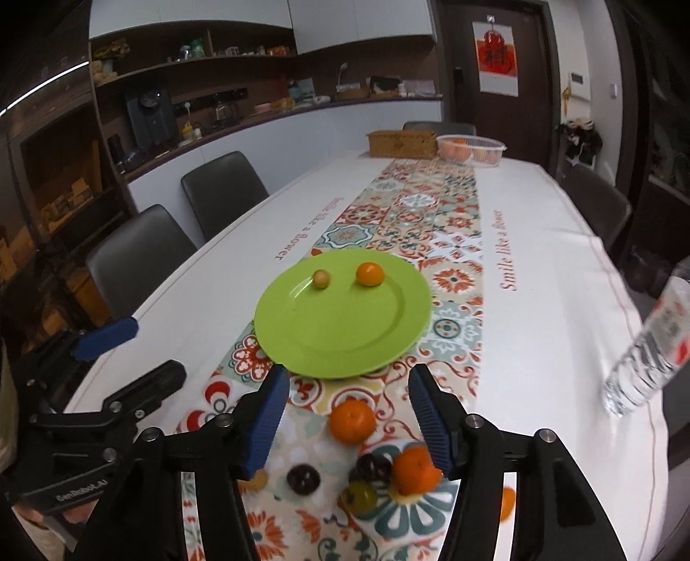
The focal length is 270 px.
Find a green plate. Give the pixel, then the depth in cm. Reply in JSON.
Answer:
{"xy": [345, 341], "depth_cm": 29.3}

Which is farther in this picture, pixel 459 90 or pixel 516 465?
pixel 459 90

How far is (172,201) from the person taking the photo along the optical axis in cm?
85.0

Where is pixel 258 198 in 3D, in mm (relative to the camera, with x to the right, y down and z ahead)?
(-423, -458, 1123)

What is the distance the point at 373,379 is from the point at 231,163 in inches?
45.63

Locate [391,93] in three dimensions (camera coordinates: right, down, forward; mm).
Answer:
(314, -1506, 1525)

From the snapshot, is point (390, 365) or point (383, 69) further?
point (383, 69)

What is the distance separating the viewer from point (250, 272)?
0.438 meters

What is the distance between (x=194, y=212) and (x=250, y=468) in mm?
1094

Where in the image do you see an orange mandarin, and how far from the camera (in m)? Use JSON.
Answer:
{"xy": [370, 274], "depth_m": 0.345}

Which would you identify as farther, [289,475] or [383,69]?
[383,69]

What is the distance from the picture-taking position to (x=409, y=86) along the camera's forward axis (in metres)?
1.500

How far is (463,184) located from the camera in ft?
2.059

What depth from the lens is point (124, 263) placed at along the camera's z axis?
2.066 feet

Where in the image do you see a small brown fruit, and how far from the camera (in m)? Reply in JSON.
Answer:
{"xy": [321, 278], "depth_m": 0.354}

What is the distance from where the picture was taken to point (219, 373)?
0.939 feet

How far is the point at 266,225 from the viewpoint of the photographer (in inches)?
22.67

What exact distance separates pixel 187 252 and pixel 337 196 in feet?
1.859

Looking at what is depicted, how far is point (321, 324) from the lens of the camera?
31.8 cm

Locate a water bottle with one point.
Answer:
(651,345)

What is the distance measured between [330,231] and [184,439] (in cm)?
47.2
